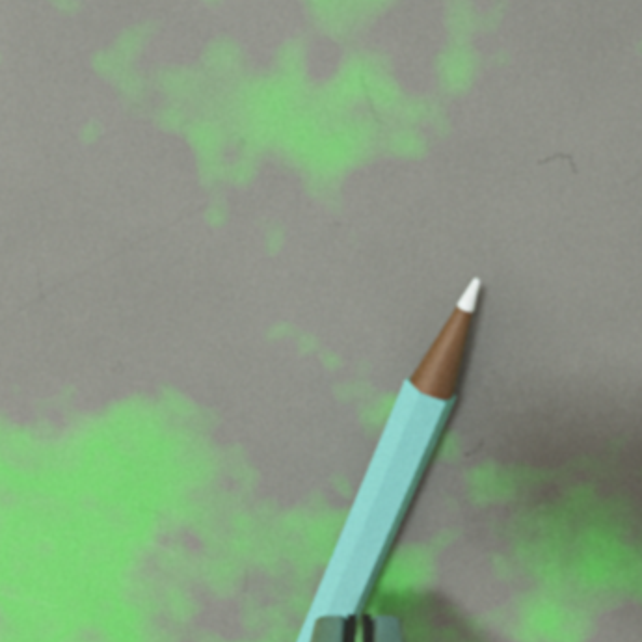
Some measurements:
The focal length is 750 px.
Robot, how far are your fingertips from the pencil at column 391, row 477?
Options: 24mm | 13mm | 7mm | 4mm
24mm
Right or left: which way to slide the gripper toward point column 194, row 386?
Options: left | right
left
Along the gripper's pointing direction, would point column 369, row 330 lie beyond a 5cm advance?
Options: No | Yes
No
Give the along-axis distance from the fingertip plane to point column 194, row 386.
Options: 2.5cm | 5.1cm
2.5cm
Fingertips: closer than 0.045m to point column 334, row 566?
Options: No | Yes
Yes
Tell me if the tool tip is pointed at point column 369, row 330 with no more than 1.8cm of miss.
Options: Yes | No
No
